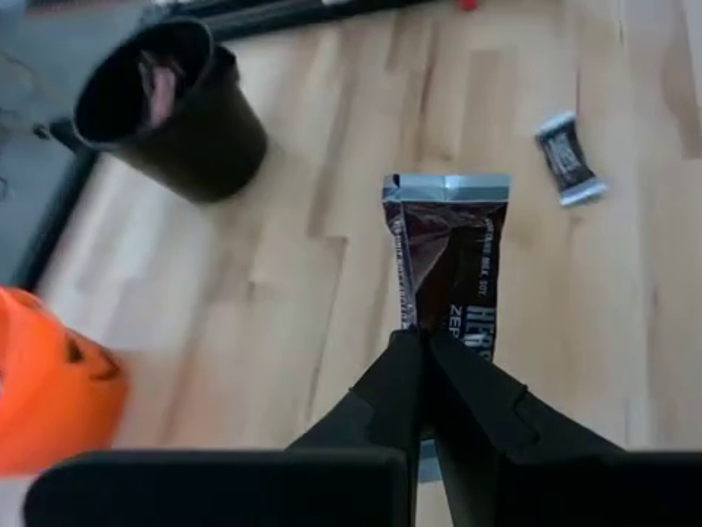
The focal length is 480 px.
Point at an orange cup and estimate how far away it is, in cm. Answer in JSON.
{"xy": [18, 387], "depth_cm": 30.6}
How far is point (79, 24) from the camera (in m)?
2.838
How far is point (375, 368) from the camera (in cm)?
8.4
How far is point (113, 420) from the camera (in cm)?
39.2
